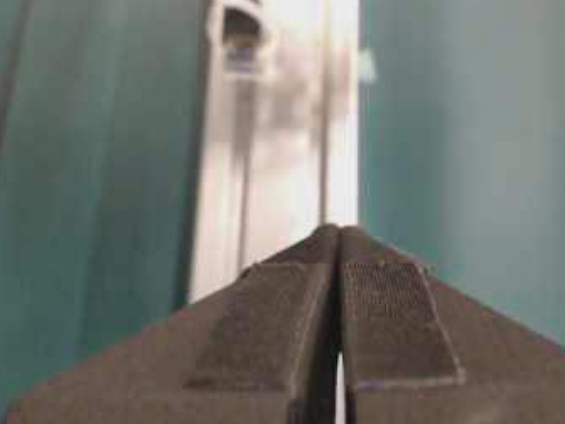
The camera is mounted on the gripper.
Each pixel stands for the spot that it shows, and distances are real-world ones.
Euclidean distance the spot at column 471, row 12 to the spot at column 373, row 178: 3.9 in
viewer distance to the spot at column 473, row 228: 16.3 in
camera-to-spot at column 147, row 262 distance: 16.2 in
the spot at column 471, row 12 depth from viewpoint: 18.6 in
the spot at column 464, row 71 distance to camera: 17.9 in
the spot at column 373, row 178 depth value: 16.9 in
